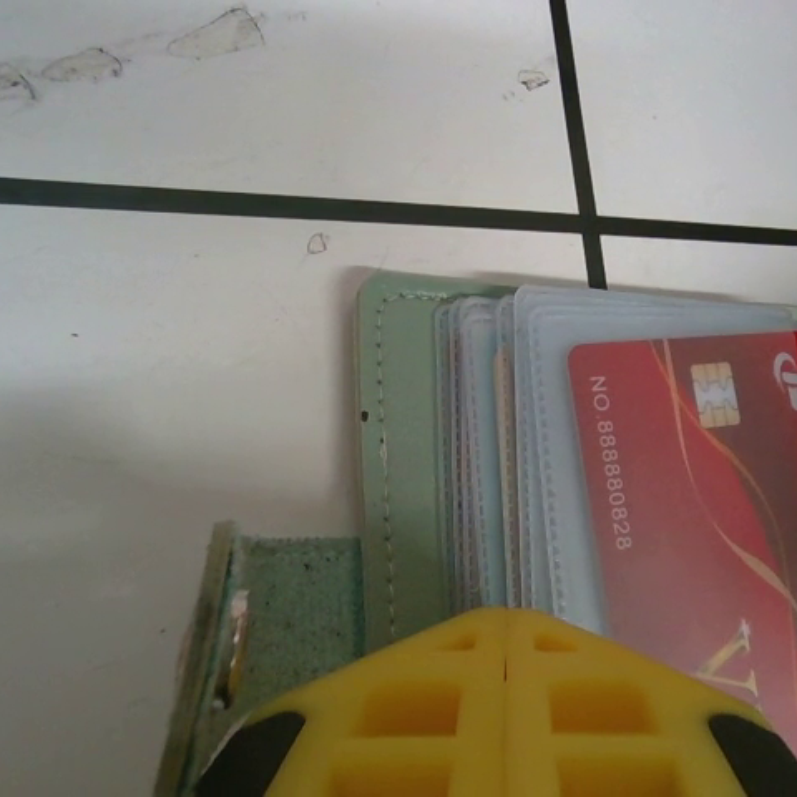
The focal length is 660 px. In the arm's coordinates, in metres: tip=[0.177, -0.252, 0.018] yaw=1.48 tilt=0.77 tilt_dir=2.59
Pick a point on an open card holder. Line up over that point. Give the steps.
Open card holder: at (379, 500)
Spot straight below the gripper: (477, 631)
Gap right in the image ≈ -0.018 m
Gap up in the image ≈ 0.020 m
Image right, in the arm's axes = (cos(yaw), sin(yaw)) = (cos(1.48), sin(1.48)) = (0.091, 0.996)
Image up, in the arm's axes = (-sin(yaw), cos(yaw)) = (-0.996, 0.091)
Move = gap right × image right + gap up × image up = -0.018 × (0.091, 0.996) + 0.020 × (-0.996, 0.091) = (-0.022, -0.016) m
Target = tip + move = (0.177, -0.252) + (-0.022, -0.016) = (0.155, -0.268) m
Length of the move = √((-0.022)² + (-0.016)²) = 0.027 m
Lined up already (within 0.02 m)? 0.027 ≥ 0.02, so no
